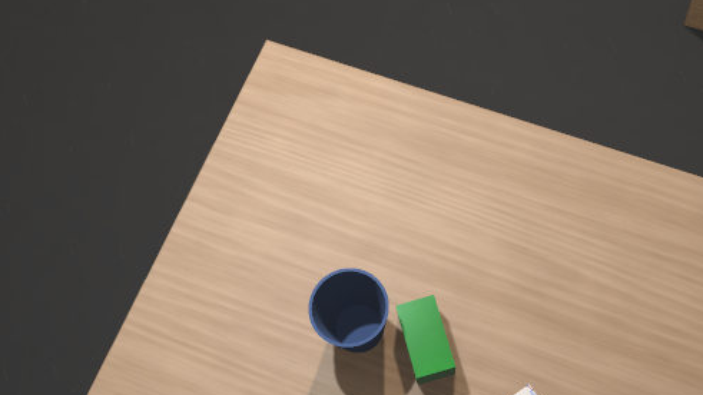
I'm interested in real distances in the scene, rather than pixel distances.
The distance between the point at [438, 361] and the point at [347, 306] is 4 in.
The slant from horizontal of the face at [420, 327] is 0 deg.
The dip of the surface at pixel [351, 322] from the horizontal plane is 0 deg.
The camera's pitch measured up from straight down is 23 deg.
